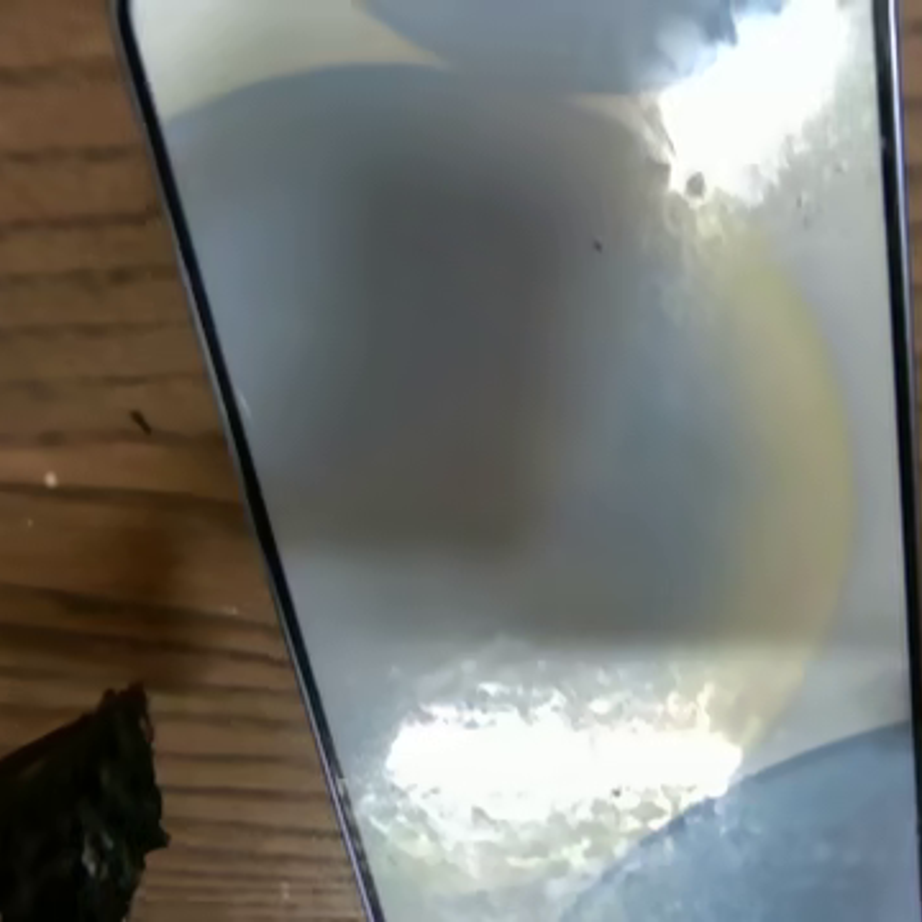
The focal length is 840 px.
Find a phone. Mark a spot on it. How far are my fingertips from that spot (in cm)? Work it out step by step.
Where the fingertips would meet: pixel (549, 757), depth ≈ 9.5 cm
Phone: pixel (536, 206), depth ≈ 9.2 cm
Forward = object depth − fingertip depth = 9.2 − 9.5 = -0.3 cm
Right of the fingertips ≈ -0.1 cm
Down from the fingertips ≈ -6.2 cm
Distance = √(forward² + right² + down²) = √((-0.3)² + (-0.1)² + (-6.2)²) = 6.2 cm
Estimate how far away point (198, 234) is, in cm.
9.2
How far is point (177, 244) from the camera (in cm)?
9.2
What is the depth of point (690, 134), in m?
0.090
